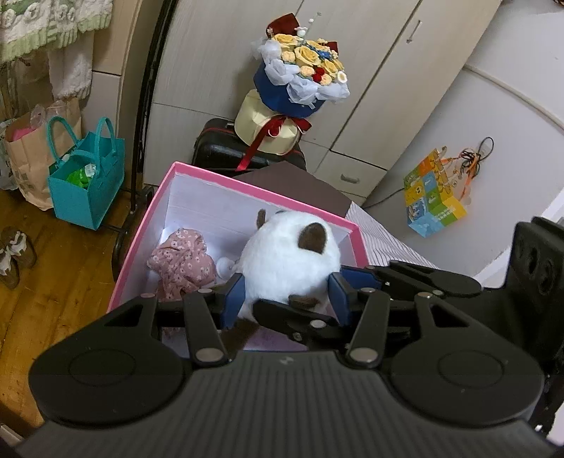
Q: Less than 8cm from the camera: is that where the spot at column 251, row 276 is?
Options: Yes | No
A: No
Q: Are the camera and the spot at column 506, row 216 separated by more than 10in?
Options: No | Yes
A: Yes
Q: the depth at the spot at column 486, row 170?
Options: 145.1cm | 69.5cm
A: 69.5cm
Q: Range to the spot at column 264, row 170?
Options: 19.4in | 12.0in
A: 19.4in
